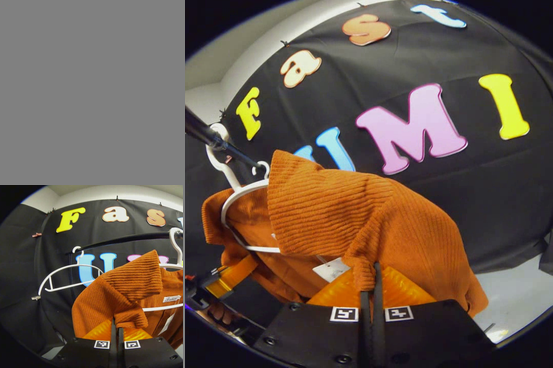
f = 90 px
From the look of it, the rail at <133, 238> is 178 millimeters from the camera.
From the look of it, the orange sweater at <117, 297> is 108 millimeters from the camera.
From the look of it, the spot at pixel <143, 338> is 61 millimeters from the camera.
